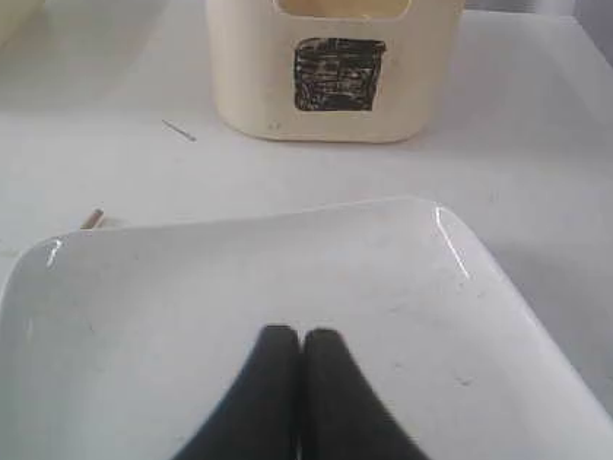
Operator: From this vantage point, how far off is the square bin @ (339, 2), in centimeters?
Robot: Its depth is about 55.6 centimeters.
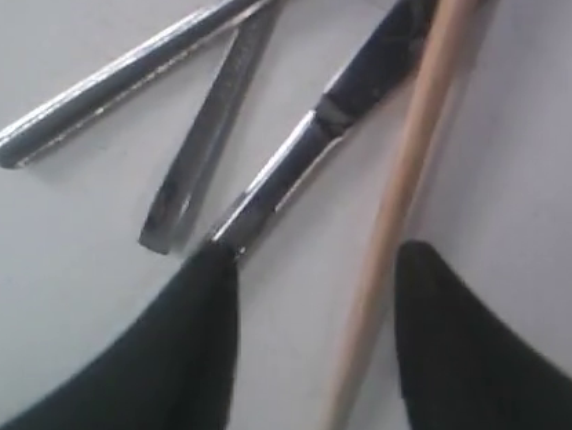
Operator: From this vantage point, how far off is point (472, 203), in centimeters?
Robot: Its depth is about 17.4 centimeters.
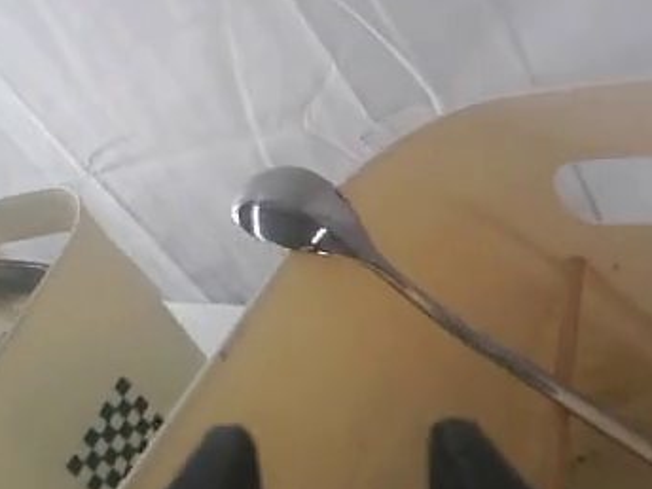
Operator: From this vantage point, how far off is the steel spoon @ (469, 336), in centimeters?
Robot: Its depth is about 32.6 centimeters.
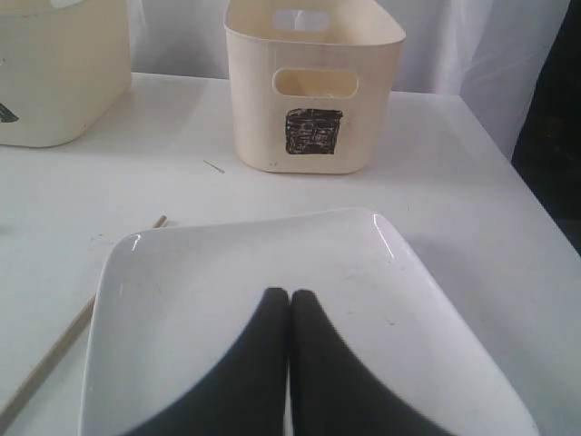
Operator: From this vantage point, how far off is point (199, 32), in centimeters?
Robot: Its depth is about 74.2 centimeters.
